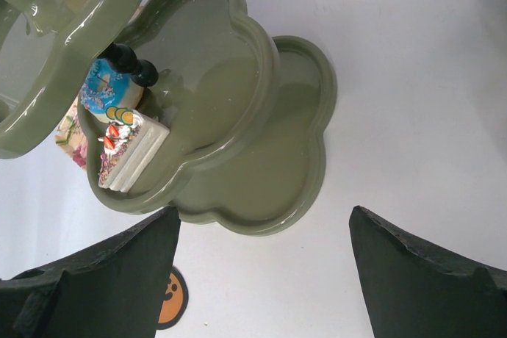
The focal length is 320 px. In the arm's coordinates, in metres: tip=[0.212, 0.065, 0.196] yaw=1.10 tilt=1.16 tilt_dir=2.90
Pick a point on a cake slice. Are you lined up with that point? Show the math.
Cake slice: at (136, 135)
Where the gripper would land if lowered straight down: (353, 228)
Offset right in the image ≈ -0.143 m
Offset up in the image ≈ 0.073 m
Image right, in the arm's axes = (cos(yaw), sin(yaw)) = (cos(1.10), sin(1.10)) = (0.454, 0.891)
Image up, in the arm's axes = (-sin(yaw), cos(yaw)) = (-0.891, 0.454)
Move = offset right × image right + offset up × image up = -0.143 × (0.454, 0.891) + 0.073 × (-0.891, 0.454) = (-0.130, -0.094) m
Goal = tip + move = (0.212, 0.065) + (-0.130, -0.094) = (0.082, -0.029) m
Distance to move = √((-0.130)² + (-0.094)²) = 0.160 m
Lined up (within 0.02 m)? 0.160 ≥ 0.02, so no
